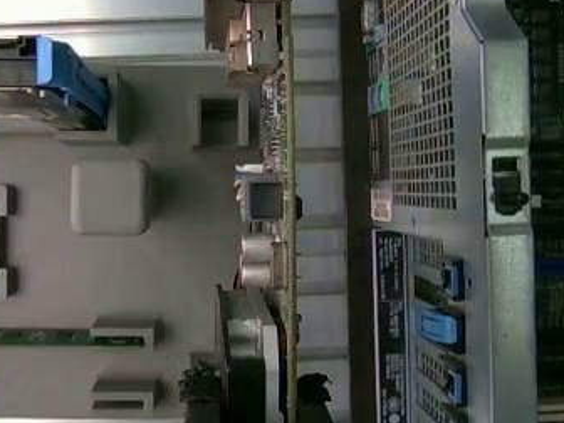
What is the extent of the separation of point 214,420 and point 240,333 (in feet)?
0.07

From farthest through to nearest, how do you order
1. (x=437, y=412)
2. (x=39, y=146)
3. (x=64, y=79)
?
(x=39, y=146) > (x=437, y=412) > (x=64, y=79)

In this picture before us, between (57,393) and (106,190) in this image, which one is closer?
(106,190)

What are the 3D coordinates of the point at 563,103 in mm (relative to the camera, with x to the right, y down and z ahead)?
(160, -62, 392)

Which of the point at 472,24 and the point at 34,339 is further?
the point at 34,339

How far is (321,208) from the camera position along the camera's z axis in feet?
1.30

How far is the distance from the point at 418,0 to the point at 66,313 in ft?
0.83

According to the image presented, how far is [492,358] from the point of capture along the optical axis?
23.7cm

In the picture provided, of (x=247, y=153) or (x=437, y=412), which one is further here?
(x=247, y=153)

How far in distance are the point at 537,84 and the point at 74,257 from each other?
284 mm

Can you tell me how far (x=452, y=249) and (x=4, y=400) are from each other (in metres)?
0.27

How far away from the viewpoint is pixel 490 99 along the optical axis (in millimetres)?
233

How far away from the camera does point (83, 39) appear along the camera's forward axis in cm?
38.0

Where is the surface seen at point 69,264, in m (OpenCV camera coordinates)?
(-0.124, 0.031, 0.378)

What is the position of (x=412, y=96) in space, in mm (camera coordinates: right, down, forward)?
(59, -53, 309)

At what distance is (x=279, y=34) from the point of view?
0.14 metres

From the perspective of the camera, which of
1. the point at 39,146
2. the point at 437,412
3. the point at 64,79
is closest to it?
the point at 64,79

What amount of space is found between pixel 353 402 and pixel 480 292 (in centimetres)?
17.5

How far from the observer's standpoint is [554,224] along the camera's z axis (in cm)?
39.5

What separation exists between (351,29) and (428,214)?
13.6 centimetres

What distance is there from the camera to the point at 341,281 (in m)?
0.40

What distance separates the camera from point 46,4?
37.7cm

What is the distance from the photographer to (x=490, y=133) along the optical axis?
234 mm
